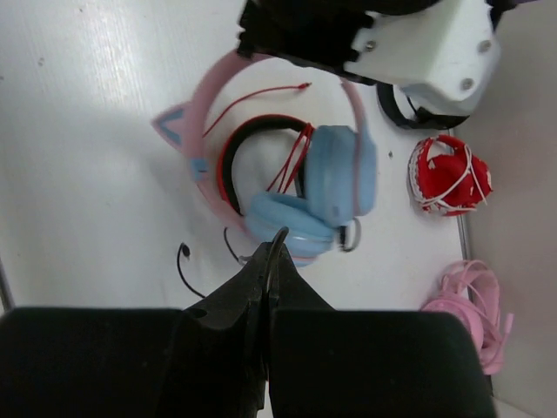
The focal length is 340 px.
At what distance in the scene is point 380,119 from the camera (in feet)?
1.884

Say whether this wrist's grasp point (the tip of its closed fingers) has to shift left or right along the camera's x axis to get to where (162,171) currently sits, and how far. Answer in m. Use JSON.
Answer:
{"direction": "left", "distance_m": 0.145}

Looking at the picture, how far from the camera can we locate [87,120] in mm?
379

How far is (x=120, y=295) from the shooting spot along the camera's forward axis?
0.396 metres

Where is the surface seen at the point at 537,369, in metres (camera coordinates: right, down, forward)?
(0.473, 0.307, 0.636)

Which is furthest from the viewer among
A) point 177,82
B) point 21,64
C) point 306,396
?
point 177,82

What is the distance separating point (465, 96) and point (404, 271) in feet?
1.566

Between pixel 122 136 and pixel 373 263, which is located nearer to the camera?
pixel 122 136

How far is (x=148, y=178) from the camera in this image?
16.09 inches

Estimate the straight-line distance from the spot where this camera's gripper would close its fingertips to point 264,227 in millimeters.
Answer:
145

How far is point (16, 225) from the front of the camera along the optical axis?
351 mm

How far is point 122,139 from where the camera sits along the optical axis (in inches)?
15.56

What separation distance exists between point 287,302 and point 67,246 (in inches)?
14.82

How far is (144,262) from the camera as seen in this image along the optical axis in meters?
0.408

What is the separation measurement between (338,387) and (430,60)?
0.171 meters

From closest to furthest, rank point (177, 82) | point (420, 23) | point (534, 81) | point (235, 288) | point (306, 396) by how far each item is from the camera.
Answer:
point (306, 396) → point (235, 288) → point (420, 23) → point (177, 82) → point (534, 81)

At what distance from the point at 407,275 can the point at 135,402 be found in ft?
2.073

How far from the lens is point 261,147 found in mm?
476

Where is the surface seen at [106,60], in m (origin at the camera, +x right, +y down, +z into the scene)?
(-0.205, -0.167, 0.387)

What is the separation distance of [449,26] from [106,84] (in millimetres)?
367

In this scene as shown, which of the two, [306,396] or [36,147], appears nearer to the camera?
[306,396]

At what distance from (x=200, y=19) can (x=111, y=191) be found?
244 mm

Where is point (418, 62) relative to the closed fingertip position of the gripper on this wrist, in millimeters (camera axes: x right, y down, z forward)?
(71, -90, 18)

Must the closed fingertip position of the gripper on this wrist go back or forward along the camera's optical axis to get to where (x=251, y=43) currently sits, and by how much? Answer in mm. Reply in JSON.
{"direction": "forward", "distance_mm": 67}

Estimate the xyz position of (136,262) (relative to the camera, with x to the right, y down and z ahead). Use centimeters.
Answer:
(-17.8, 6.6, 40.3)

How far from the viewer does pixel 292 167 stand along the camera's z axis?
1.638 ft

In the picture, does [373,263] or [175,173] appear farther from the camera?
[373,263]
